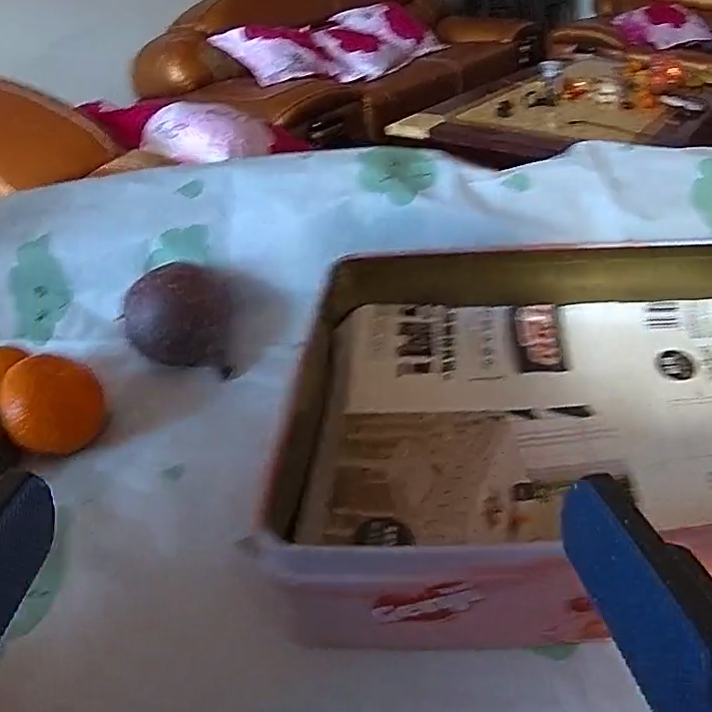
Question: Which way should a virtual pan shift the view, left or right, so that the purple fruit near (178, 308) drifts toward the edge?
Answer: right

Question: Relative to the purple fruit near (178, 308), is steering to the right a move toward or away from it?
Answer: away from

